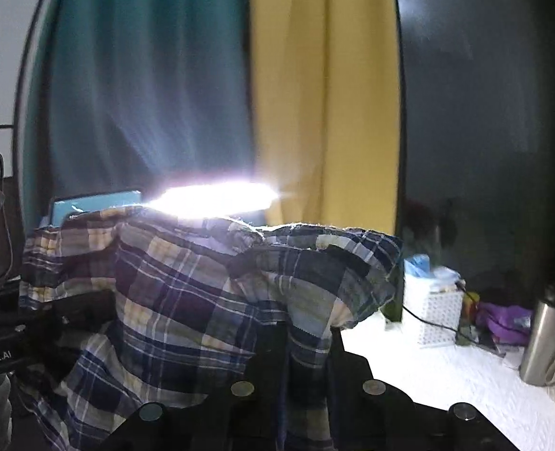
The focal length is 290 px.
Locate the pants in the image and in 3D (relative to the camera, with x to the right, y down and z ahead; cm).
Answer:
(175, 293), at (-4.7, 3.0, 12.6)

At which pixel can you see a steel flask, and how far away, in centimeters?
(547, 340), 27.3 centimeters

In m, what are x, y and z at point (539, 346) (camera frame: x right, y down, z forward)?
(0.399, 0.174, 0.285)

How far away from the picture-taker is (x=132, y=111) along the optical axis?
0.56m

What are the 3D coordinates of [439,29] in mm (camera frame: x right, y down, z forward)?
(349, -466, 487)

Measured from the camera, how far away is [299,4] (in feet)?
1.38

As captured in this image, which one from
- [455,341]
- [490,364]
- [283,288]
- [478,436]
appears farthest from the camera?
[455,341]

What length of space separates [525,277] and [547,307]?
32.2 centimetres

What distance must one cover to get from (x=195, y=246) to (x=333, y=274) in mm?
65

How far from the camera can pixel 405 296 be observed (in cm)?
52.6

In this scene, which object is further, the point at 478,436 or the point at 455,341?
the point at 455,341

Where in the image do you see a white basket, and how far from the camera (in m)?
(437, 312), 0.453 m

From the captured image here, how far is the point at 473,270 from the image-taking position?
550mm

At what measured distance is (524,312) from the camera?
1.504 ft

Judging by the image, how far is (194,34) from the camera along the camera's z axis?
0.47 meters

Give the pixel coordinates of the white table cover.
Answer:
(476, 403)

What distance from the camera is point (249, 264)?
0.13m

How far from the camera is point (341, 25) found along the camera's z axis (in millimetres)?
435

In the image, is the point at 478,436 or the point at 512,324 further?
the point at 512,324

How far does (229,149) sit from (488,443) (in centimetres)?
48.4

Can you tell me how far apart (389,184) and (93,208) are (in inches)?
24.51
